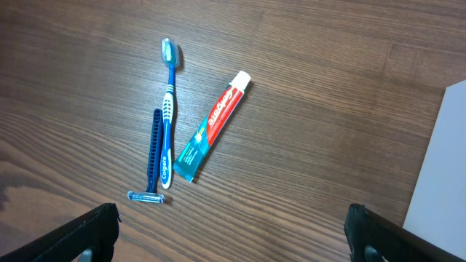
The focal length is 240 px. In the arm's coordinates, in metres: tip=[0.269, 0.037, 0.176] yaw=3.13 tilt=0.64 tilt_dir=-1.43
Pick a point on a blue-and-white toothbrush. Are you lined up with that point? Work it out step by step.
Blue-and-white toothbrush: at (170, 55)
Going straight down, the gripper lands at: (250, 187)
Offset right in the picture ≈ -0.098 m
Offset up in the picture ≈ 0.160 m
Picture right, in the arm's axes = (cos(yaw), sin(yaw)) = (cos(3.13), sin(3.13)) = (-1.000, 0.012)
Picture up, in the arm's axes = (-sin(yaw), cos(yaw)) = (-0.012, -1.000)
Move = offset right × picture right + offset up × picture up = -0.098 × (-1.000, 0.012) + 0.160 × (-0.012, -1.000) = (0.096, -0.161) m
Target = tip + move = (0.269, 0.037) + (0.096, -0.161) = (0.365, -0.124) m
Distance to move = √(0.096² + (-0.161)²) = 0.187 m
Lined up (within 0.02 m)? 0.187 ≥ 0.02, so no
